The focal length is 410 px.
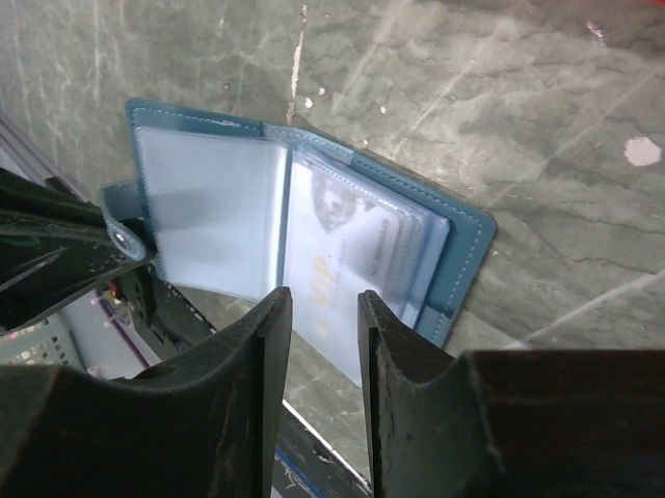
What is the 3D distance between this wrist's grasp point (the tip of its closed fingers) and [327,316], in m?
0.038

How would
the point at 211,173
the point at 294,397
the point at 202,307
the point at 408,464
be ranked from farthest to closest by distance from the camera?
the point at 202,307, the point at 294,397, the point at 211,173, the point at 408,464

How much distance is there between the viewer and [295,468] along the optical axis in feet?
0.976

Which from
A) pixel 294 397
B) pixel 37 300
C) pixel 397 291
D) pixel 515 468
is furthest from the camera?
pixel 294 397

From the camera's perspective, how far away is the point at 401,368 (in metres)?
0.074

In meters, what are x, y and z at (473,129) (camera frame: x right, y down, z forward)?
(0.040, -0.035, 0.122)

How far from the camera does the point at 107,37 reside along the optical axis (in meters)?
0.249

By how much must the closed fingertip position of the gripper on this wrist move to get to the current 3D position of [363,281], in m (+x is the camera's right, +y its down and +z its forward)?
(0.012, -0.003, 0.012)

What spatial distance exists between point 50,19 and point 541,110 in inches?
13.77

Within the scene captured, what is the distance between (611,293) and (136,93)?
0.268 meters

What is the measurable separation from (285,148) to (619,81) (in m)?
0.112

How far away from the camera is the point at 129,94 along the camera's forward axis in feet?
0.847

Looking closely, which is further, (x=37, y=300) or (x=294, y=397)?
(x=294, y=397)

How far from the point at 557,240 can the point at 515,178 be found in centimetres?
2.1

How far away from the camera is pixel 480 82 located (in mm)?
116

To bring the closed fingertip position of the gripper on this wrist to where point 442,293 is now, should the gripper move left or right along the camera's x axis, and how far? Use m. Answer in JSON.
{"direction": "right", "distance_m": 0.039}

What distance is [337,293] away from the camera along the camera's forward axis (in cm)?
17.4

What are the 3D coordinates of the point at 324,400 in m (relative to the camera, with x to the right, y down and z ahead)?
(-0.009, 0.091, 0.239)

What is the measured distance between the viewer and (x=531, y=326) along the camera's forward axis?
13.3cm

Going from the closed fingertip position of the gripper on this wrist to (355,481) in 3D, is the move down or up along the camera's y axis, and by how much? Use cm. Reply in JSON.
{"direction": "down", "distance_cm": 12.9}

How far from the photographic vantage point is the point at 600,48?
9.5 centimetres

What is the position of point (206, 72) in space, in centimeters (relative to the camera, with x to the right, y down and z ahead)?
(-6.5, -8.4, 19.7)

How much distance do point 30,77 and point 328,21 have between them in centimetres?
37.2

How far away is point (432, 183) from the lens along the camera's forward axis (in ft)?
0.452

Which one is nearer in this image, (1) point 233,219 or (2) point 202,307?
(1) point 233,219

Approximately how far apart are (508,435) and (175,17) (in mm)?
229

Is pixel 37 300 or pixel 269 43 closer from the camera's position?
pixel 269 43
